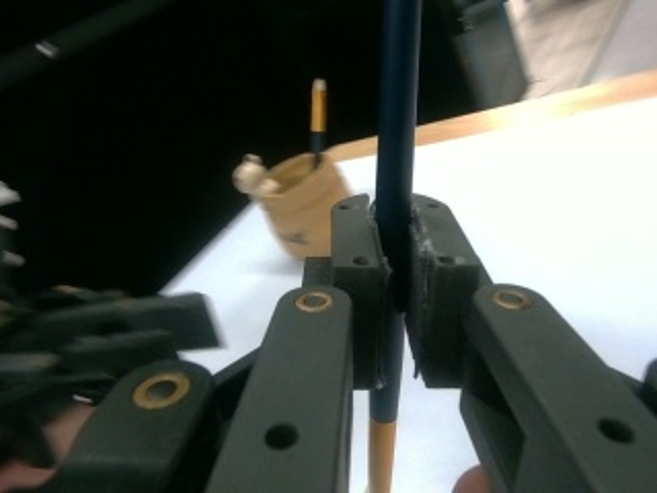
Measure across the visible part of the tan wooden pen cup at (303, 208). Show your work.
Actual size ≈ 7.5 cm
Edge pixels: (271, 225), (348, 187)
Apparent size = √((348 − 271)² + (225 − 187)²) = 86 px
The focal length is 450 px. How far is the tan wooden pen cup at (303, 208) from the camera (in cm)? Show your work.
Depth = focal length × actual size ÷ apparent size = 450 × 7.5 ÷ 86 = 39.2 cm
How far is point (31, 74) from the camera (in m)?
0.95
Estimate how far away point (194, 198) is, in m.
1.21
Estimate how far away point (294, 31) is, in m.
1.28
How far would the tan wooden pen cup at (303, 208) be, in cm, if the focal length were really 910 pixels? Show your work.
Depth = focal length × actual size ÷ apparent size = 910 × 7.5 ÷ 86 = 79.4 cm
